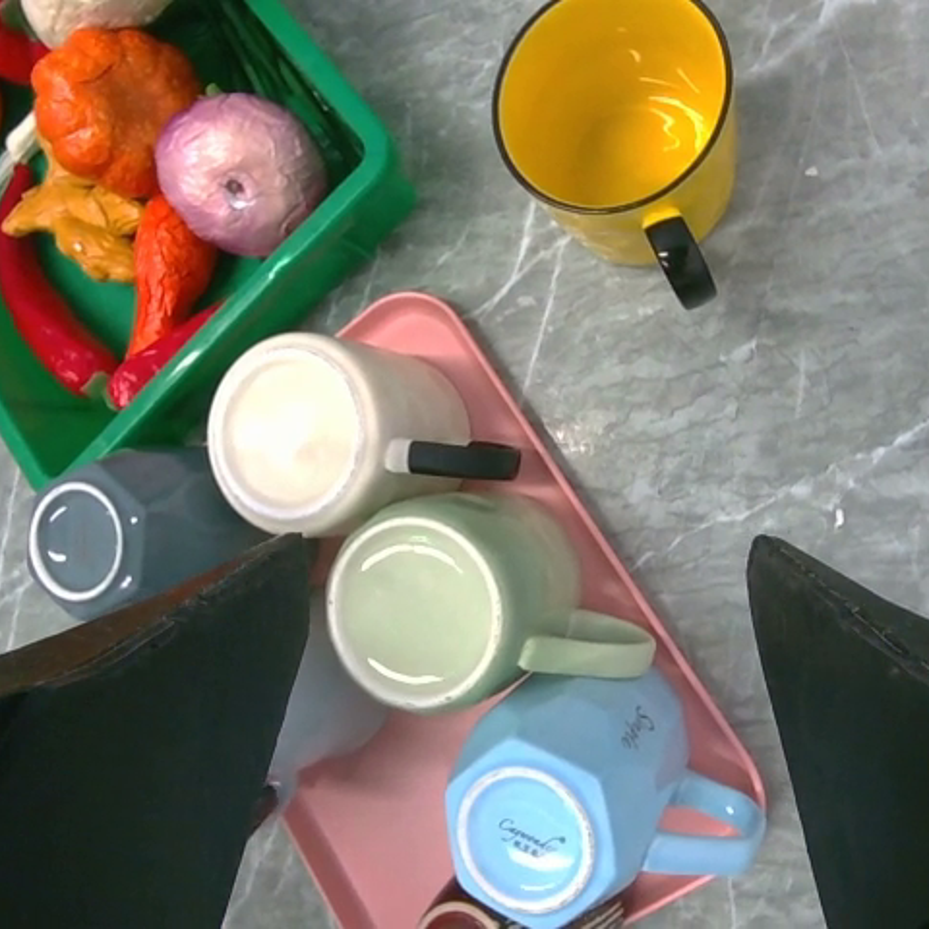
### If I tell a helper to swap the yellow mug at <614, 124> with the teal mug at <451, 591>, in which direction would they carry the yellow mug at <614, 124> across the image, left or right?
left

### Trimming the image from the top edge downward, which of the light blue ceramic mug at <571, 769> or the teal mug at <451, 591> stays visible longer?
the light blue ceramic mug

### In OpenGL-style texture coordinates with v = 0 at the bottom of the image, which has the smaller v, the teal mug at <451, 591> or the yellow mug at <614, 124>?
the teal mug

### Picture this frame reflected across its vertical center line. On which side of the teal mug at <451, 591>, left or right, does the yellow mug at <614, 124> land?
left

